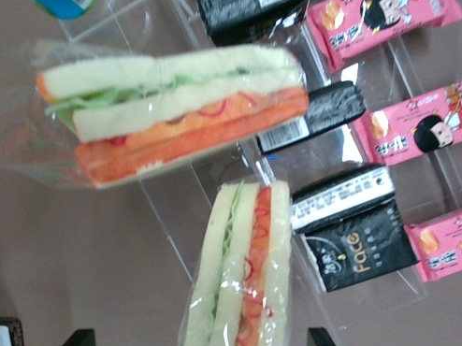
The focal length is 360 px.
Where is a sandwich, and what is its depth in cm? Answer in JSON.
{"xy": [141, 113], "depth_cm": 15.9}
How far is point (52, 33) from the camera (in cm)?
39.5
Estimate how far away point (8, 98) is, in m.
0.412
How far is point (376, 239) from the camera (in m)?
0.266
